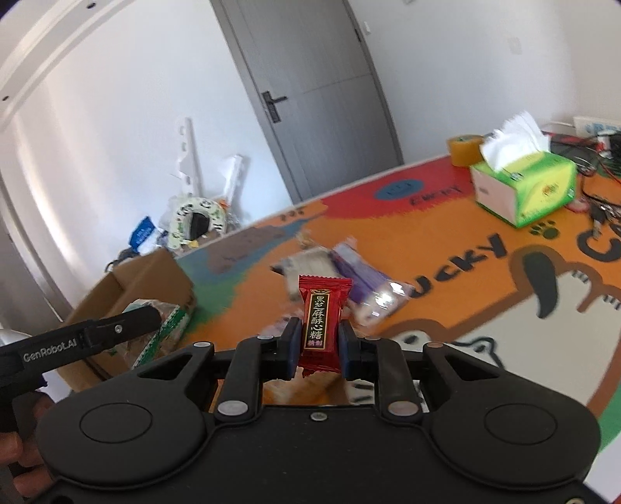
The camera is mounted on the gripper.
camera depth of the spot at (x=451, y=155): 52.3cm
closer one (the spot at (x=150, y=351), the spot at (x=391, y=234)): The spot at (x=150, y=351)
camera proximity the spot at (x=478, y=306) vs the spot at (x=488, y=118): The spot at (x=478, y=306)
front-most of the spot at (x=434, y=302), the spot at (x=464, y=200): The spot at (x=434, y=302)
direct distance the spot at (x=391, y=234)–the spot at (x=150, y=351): 31.9cm
